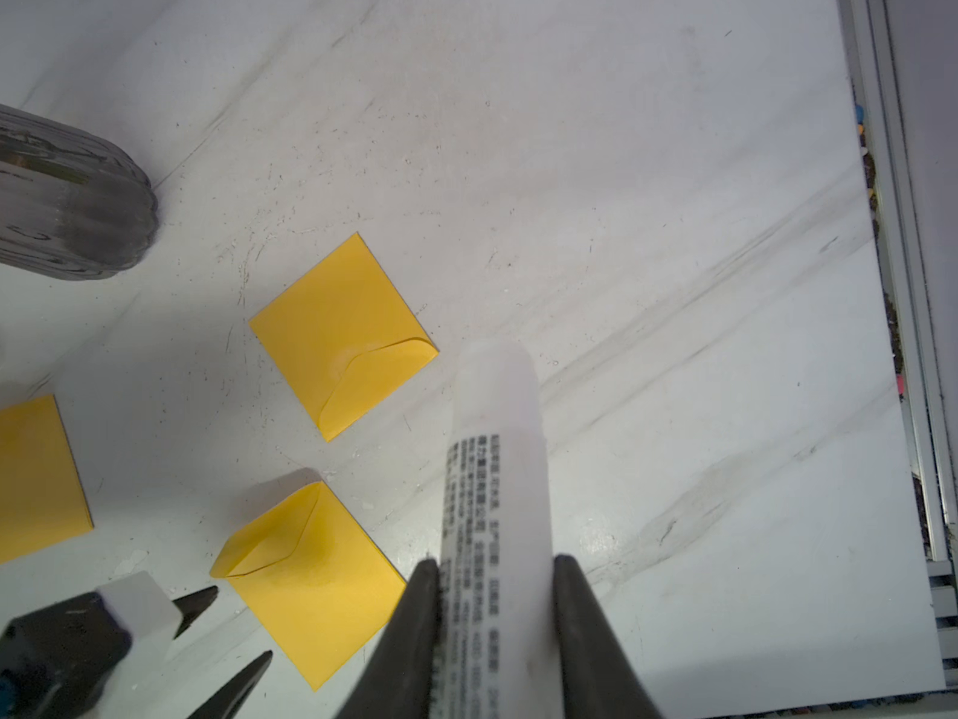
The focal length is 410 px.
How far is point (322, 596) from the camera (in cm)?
32.2
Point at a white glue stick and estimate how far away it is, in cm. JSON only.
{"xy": [497, 650], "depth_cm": 7.1}
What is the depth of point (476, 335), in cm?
31.3
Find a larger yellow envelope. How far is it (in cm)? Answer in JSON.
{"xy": [18, 446], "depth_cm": 33.7}
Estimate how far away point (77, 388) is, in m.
0.334
